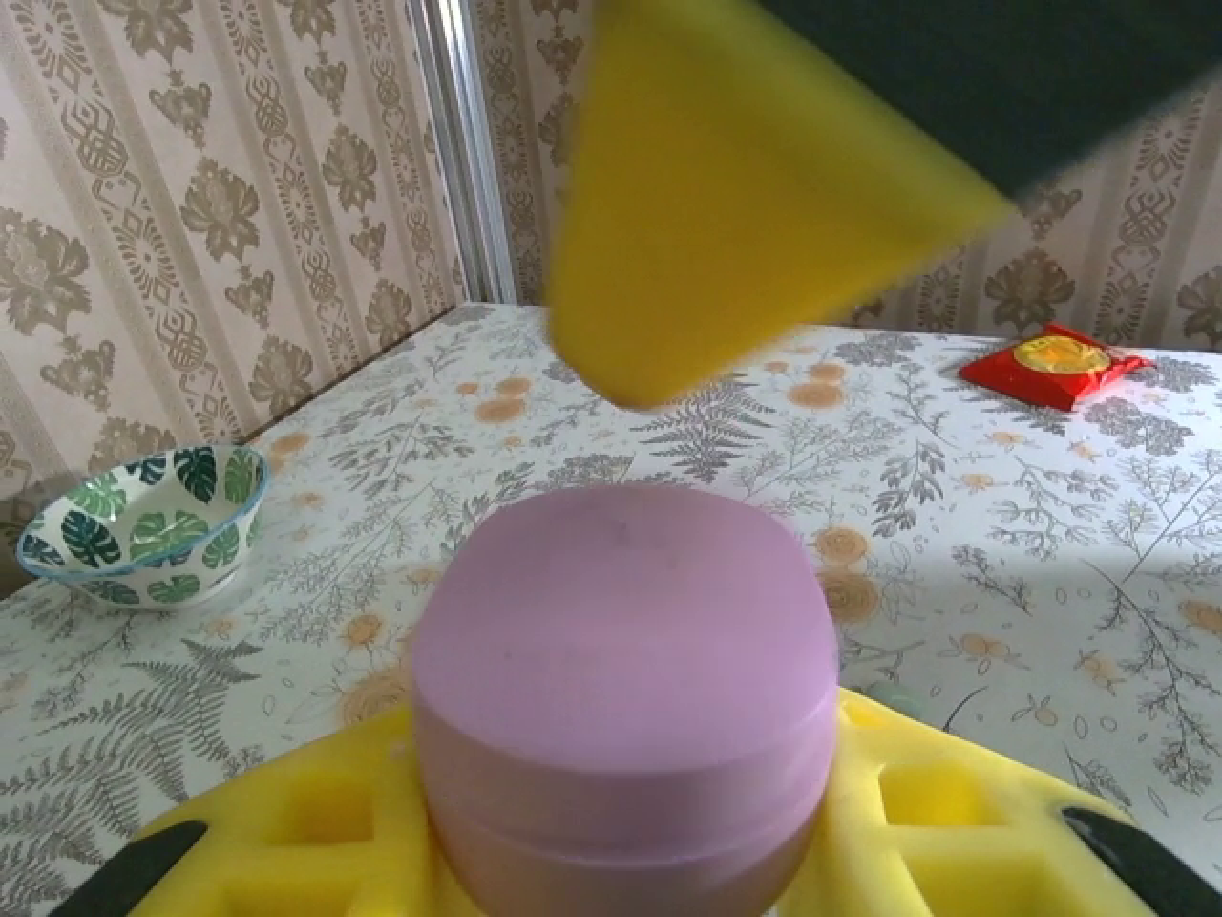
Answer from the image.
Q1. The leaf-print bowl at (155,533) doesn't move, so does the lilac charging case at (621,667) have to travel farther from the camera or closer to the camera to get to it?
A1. farther

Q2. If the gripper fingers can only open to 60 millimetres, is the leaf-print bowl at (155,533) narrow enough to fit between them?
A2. no

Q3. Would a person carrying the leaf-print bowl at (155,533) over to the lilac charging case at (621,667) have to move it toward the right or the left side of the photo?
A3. right

